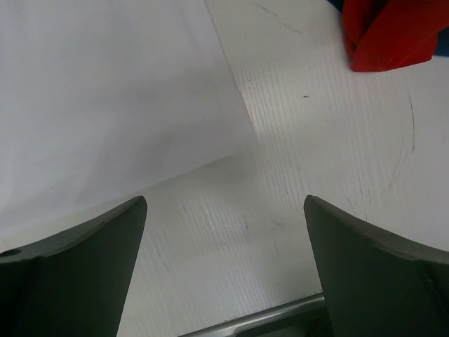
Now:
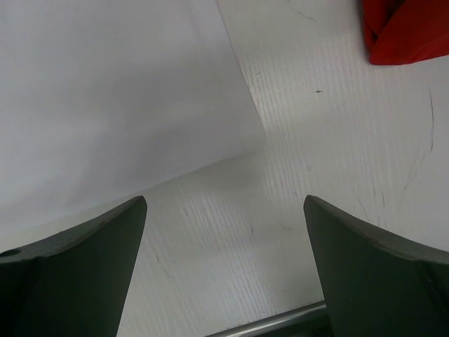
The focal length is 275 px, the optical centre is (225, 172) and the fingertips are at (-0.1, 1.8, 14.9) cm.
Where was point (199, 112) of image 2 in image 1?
[196, 116]
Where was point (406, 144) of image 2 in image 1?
[389, 145]
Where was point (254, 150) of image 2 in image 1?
[247, 150]
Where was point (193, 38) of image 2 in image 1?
[189, 47]
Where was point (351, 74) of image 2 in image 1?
[336, 80]
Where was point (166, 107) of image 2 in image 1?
[166, 112]
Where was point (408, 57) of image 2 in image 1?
[384, 64]
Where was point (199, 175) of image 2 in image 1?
[196, 174]
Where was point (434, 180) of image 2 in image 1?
[417, 178]
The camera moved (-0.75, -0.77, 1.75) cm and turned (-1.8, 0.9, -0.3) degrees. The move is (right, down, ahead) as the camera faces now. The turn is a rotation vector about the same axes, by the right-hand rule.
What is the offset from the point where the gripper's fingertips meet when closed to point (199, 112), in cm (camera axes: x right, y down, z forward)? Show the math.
Same point in image 1: (196, 116)
Lens distortion: small
Corrected for the turn = (196, 116) rotated by (1.8, -0.9, 0.3) degrees = (192, 107)
Shift in x = 192 - 199 = -7 px, too small to triangulate
Estimated depth ≈ 20.0 cm
Right of the camera = (x - centre x) · depth / focal length = (199 - 225) · 20.0 / 275 = -1.9 cm
Down from the camera = (y - centre y) · depth / focal length = (112 - 172) · 20.0 / 275 = -4.4 cm
Offset = (right, down, depth) - fingertips = (-1.9, -4.4, 20.0) - (-0.1, 1.8, 14.9) = (-1.8, -6.2, 5.1) cm
Between the fingers? no
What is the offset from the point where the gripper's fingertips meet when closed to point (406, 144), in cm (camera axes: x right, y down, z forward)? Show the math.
Same point in image 1: (389, 145)
Lens distortion: small
Corrected for the turn = (389, 145) rotated by (1.8, -0.9, 0.3) degrees = (384, 137)
Shift in x = 384 - 406 = -22 px
Pixels from centre = 384 - 225 = 159 px
Depth = (focal length · move right - pixels from centre · move ahead) / shift = (275 · (-0.75) - 159 · 1.75) / (-22) = (-206.25 - 278.25) / (-22) = -484.5 / (-22) = 22.0 cm
Right of the camera ≈ 14.7 cm
Down from the camera ≈ -2.2 cm
Offset = (right, down, depth) - fingertips = (14.7, -2.2, 22.0) - (-0.1, 1.8, 14.9) = (14.8, -4.0, 7.1) cm
Between the fingers? no
